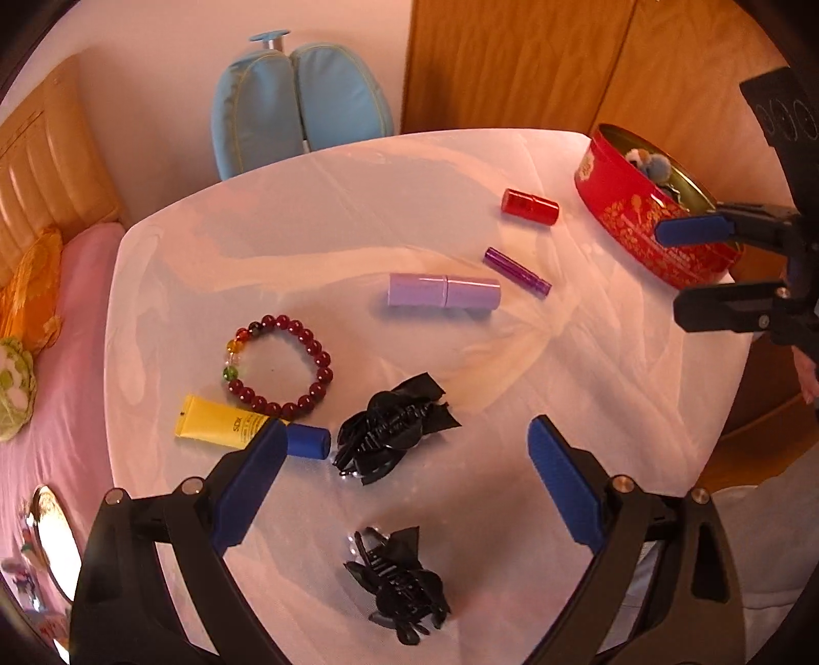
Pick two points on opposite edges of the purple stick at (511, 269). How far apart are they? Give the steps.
True size ~ 5.9 cm
Edge pixels: (484, 252), (549, 293)
Apparent size = sqrt((549 - 484)**2 + (293 - 252)**2) = 77 px
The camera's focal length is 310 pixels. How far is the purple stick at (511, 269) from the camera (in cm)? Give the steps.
Depth = focal length * true size / apparent size = 310 * 5.9 / 77 = 23.8 cm
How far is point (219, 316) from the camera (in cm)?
19.6
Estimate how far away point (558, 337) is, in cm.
20.9
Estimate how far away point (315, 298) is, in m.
0.209
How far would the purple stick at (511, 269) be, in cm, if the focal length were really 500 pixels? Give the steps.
Depth = focal length * true size / apparent size = 500 * 5.9 / 77 = 38.3 cm
